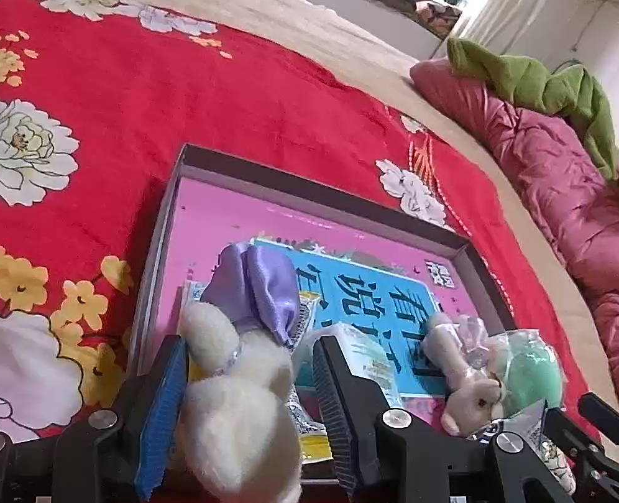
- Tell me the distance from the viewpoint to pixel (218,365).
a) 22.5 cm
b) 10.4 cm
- b
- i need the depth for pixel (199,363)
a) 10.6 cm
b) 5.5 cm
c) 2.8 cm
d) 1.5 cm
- a
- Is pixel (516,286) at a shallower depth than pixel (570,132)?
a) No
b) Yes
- b
